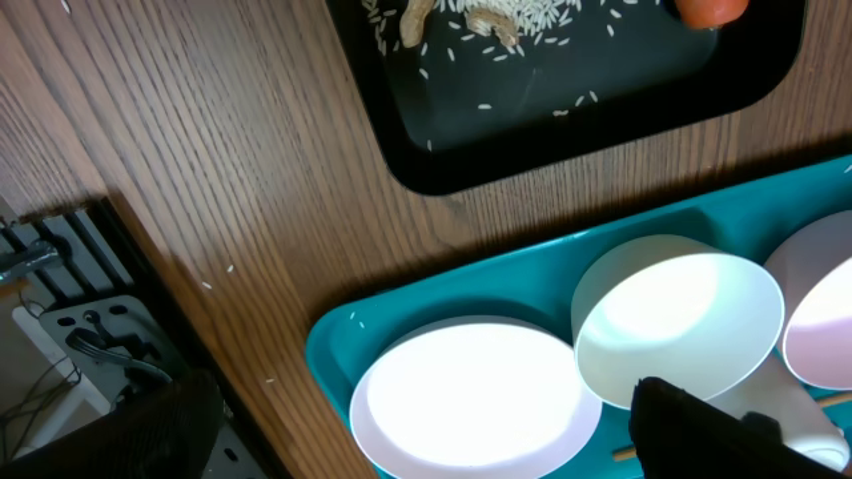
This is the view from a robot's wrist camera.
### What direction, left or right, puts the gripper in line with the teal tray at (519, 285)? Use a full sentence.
To grasp the teal tray at (519, 285), the jaws have to slide right.

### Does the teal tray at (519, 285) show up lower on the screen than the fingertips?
No.

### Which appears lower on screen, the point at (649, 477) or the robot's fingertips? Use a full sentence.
In the picture, the point at (649, 477) appears lower than the robot's fingertips.

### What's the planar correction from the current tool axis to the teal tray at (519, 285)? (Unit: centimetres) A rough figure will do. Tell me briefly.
The gripper should go 6cm to the right and 8cm down.

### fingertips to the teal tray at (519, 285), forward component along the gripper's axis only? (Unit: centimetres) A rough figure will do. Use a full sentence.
The axial distance from the jaws to the teal tray at (519, 285) is 18cm.

